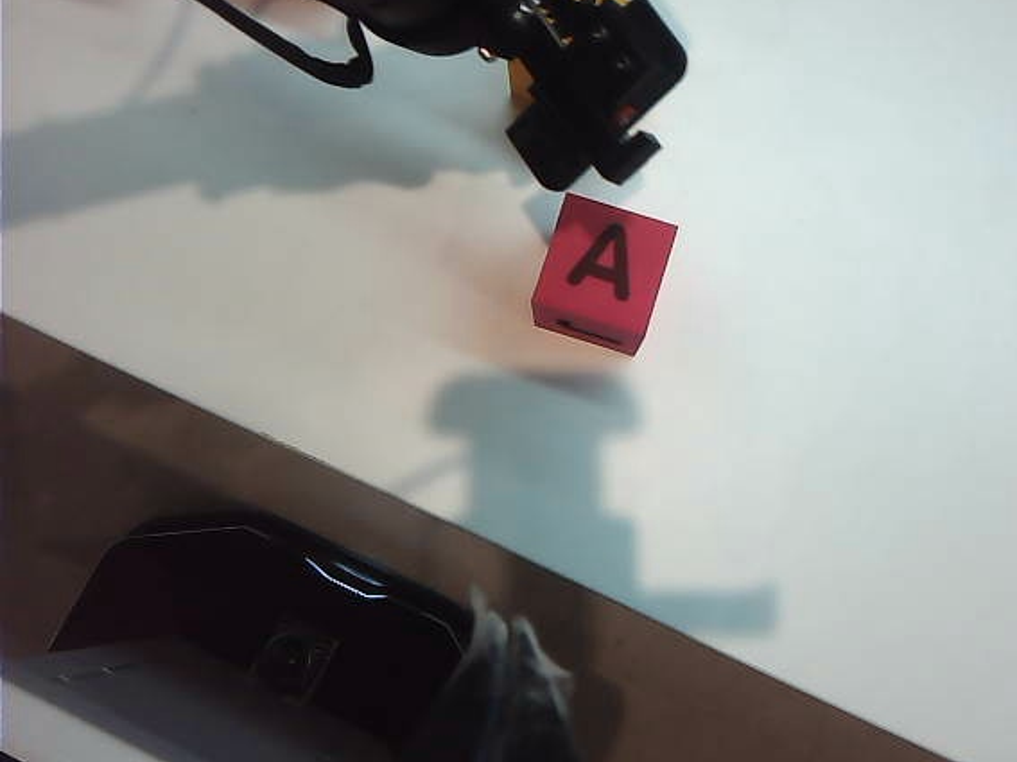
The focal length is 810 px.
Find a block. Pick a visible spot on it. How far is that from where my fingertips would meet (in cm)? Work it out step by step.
Where the fingertips would meet: pixel (508, 648), depth ~ 9.6 cm
Block: pixel (599, 280), depth ~ 34.1 cm
Ahead = object depth - fingertip depth = 34.1 - 9.6 = 24.5 cm
Right of the fingertips ~ 1.5 cm
Down from the fingertips ~ -5.8 cm
Straight-line distance = sqrt(ahead**2 + right**2 + down**2) = sqrt(24.5**2 + 1.5**2 + (-5.8)**2) = 25.2 cm
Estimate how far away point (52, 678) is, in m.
0.642
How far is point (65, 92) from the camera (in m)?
0.404
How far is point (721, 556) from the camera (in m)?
0.371
